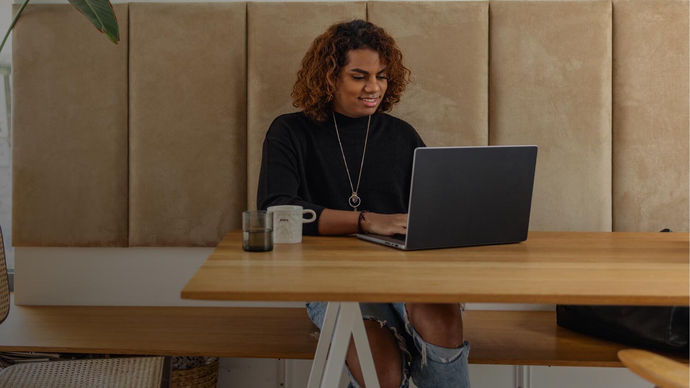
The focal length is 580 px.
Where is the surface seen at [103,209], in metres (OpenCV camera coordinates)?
(-0.90, 0.06, 2.15)

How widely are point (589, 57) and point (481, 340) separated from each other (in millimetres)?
1112

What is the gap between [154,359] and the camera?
4.83 feet

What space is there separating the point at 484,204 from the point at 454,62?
97cm

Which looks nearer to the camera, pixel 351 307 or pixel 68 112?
pixel 351 307

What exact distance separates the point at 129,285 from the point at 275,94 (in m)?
0.92

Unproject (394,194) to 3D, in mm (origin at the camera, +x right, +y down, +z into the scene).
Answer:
(158, 1, 1863)

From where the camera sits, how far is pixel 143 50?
6.97 feet

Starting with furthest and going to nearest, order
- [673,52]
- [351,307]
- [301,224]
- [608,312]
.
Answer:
[673,52]
[608,312]
[301,224]
[351,307]

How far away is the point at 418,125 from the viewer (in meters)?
2.14

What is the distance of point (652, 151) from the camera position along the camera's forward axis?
6.98ft

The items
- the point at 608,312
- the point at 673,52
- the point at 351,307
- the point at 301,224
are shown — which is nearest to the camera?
the point at 351,307

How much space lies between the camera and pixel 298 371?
2.12 meters

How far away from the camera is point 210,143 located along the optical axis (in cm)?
214

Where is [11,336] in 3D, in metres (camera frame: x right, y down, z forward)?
(-1.04, 0.44, 1.81)

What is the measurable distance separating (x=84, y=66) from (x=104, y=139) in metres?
0.27

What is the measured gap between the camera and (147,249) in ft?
7.29

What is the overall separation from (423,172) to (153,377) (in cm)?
83

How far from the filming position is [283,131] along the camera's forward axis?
179 cm

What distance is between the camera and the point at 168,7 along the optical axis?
2131 millimetres

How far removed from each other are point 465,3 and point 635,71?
667 millimetres

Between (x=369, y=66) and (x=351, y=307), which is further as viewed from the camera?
(x=369, y=66)

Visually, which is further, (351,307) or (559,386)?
(559,386)
